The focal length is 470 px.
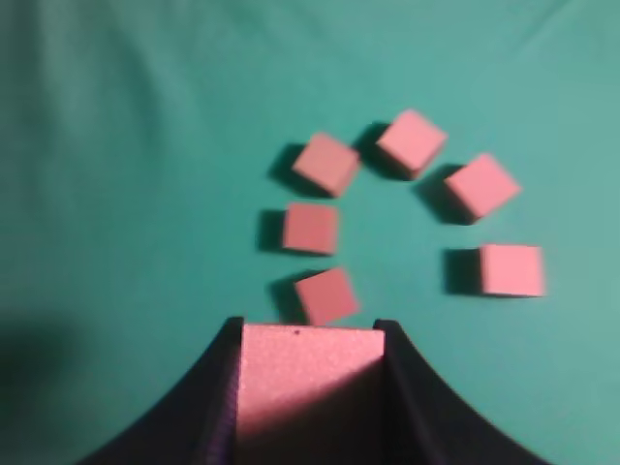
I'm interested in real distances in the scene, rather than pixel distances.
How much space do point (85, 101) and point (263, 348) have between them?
13.58 inches

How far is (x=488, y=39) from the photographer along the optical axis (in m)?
0.35

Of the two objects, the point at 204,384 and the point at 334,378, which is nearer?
the point at 204,384

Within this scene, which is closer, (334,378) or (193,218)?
(334,378)

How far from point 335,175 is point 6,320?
263mm

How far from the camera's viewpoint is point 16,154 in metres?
0.38

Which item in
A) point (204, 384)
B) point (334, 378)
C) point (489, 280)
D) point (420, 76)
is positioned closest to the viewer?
point (204, 384)

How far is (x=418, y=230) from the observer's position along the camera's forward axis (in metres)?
0.33

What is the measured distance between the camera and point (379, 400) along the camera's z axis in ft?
0.33

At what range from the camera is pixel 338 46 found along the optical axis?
36.5cm

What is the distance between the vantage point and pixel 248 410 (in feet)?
0.33

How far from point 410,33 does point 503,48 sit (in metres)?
0.07

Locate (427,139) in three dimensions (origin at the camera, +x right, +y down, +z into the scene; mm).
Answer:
(78, -51, 320)

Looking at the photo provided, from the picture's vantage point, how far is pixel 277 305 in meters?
0.33

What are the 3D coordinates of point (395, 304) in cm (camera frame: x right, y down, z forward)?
(5.6, 6.0, 31.9)

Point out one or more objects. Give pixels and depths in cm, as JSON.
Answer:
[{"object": "cube", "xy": [307, 387], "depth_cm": 10.7}]

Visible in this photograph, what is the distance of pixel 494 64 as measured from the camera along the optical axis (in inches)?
13.58
